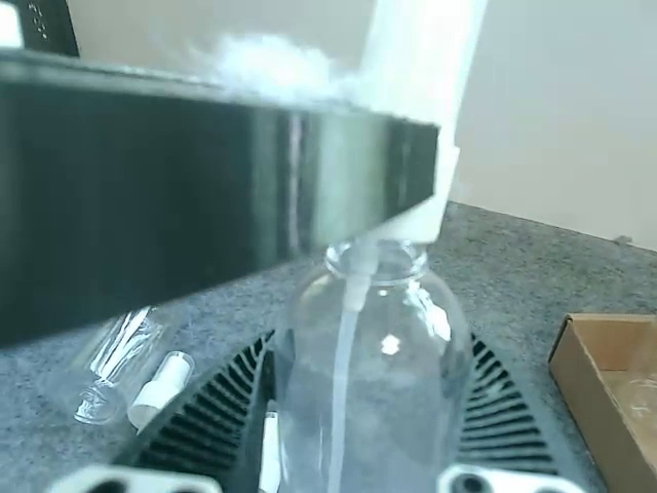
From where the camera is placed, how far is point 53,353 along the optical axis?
0.928ft

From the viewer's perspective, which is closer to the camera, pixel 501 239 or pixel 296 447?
pixel 296 447

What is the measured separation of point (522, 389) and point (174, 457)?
2.68 inches

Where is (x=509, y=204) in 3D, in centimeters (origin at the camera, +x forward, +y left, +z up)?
(45.2, -16.5, 4.1)

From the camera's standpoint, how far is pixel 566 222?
433mm

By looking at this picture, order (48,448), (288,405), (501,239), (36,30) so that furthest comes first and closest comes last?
(36,30) > (501,239) > (48,448) > (288,405)

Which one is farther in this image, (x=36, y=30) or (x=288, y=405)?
(x=36, y=30)

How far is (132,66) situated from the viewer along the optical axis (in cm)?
60.7

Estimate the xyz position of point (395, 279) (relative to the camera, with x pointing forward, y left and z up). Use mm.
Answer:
(100, -12, -7)

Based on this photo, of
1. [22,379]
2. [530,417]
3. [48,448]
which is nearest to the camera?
[530,417]

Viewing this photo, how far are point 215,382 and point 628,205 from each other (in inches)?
16.24

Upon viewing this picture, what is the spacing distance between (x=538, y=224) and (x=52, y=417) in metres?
0.407

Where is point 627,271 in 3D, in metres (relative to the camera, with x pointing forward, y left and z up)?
(0.378, -0.234, -0.020)

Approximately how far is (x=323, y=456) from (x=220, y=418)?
0.030 m

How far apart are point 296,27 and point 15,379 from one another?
39.0cm

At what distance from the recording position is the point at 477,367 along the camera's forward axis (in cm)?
10.5

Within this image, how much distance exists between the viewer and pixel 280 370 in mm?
112

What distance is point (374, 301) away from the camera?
0.099 meters

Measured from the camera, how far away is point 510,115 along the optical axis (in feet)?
1.357

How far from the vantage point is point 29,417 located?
0.244 metres

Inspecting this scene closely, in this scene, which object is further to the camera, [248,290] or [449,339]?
[248,290]

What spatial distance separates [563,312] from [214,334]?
245 mm

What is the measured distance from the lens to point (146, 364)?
278 millimetres
